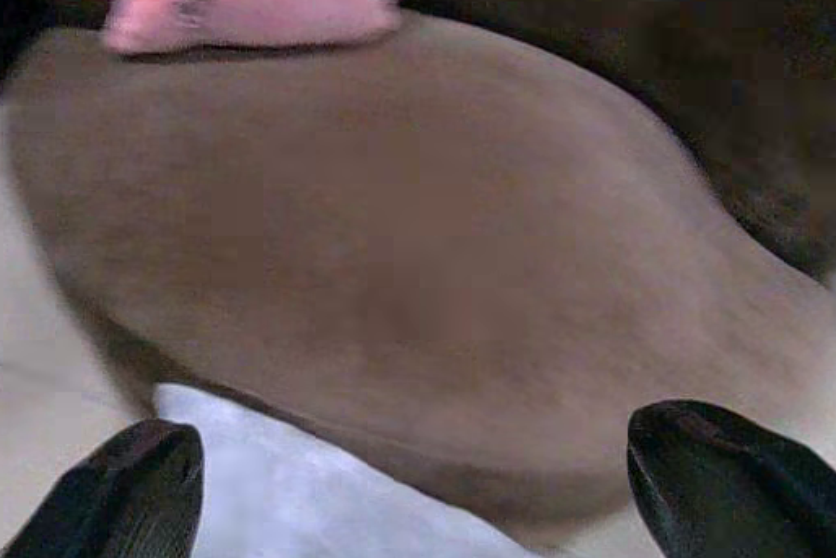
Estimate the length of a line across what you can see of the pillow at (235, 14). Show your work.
Physical size ≈ 28.7 cm
Edges: (109, 14), (397, 14)
Apparent size = 397 - 109 = 288 px
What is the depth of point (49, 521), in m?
0.068
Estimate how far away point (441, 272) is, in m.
0.501
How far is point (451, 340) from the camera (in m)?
0.484
